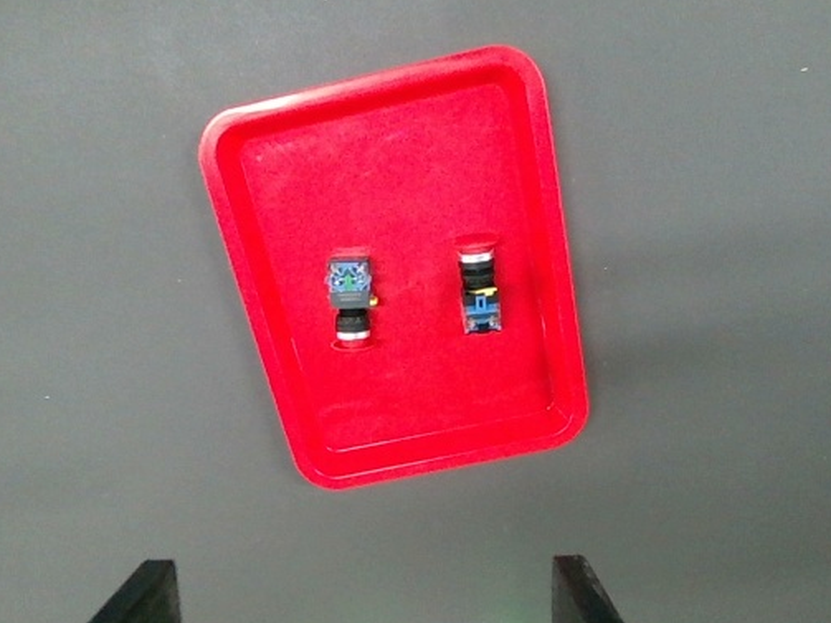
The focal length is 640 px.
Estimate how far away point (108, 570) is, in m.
0.643
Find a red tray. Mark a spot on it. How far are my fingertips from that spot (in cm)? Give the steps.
Where the fingertips would meet: at (368, 599), depth ≈ 16.4 cm
Red tray: at (400, 164), depth ≈ 51.2 cm
Forward = object depth − fingertip depth = 51.2 − 16.4 = 34.8 cm
Right of the fingertips ≈ 0.4 cm
Down from the fingertips ≈ -21.7 cm
Straight-line distance = √(forward² + right² + down²) = √(34.8² + 0.4² + (-21.7)²) = 41.0 cm
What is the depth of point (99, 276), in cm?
54.0
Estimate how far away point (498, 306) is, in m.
0.519
